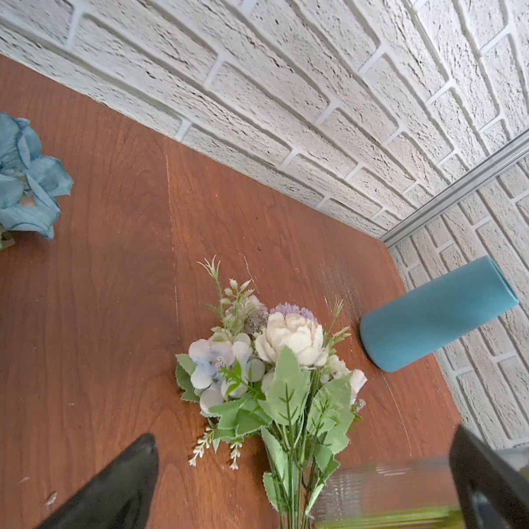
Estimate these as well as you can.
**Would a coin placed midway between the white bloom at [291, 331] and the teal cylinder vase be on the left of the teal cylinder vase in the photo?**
Yes.

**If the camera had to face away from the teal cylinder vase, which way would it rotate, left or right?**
Left.

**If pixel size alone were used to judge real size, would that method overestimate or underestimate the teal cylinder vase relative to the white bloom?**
Underestimate.

